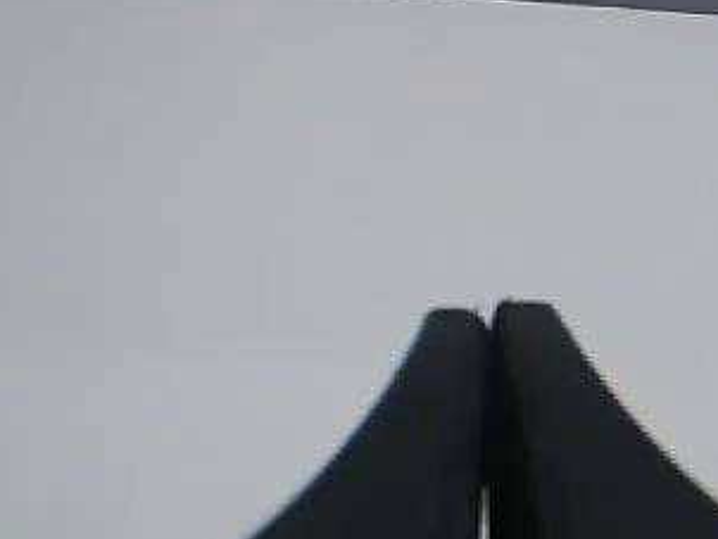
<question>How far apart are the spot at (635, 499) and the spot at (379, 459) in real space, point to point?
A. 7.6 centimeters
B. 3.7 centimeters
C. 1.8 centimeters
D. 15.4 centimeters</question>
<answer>C</answer>
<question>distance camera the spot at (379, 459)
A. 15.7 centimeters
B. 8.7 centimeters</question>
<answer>B</answer>
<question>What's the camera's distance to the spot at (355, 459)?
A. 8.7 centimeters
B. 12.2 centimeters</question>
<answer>A</answer>
